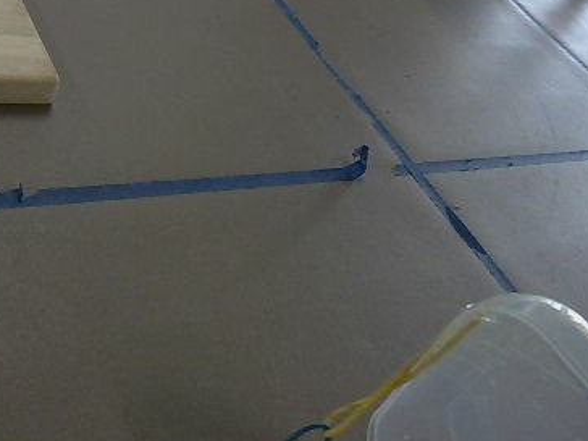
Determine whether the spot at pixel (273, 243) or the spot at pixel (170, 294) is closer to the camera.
The spot at pixel (170, 294)
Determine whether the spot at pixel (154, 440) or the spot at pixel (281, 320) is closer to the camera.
The spot at pixel (154, 440)
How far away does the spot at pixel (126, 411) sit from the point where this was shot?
Roughly 28.7 cm
